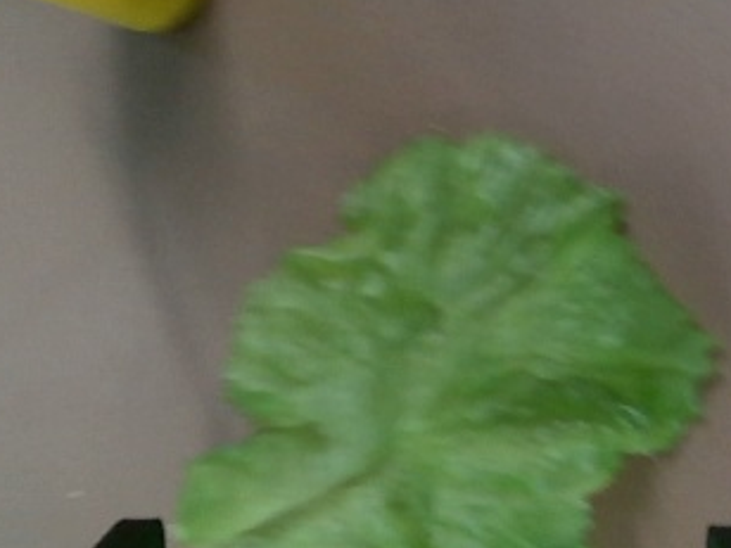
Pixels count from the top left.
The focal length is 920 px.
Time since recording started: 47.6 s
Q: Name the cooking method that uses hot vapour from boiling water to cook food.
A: Steaming
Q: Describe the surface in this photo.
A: It is a plain, smooth-looking surface in a dull greyish brown.
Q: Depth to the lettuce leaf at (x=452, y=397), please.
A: Estimated at 228 millimetres.
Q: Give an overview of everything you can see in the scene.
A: A ruffled green leaf that looks like lettuce lies on a plain greyish-brown surface, slightly blurred. Part of a yellow object shows at the top left, with a soft shadow running below it. Small dark tips, probably the gripper's, poke in at the bottom left and bottom right corners.
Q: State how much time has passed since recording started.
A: 47.6 seconds have passed since recording started.
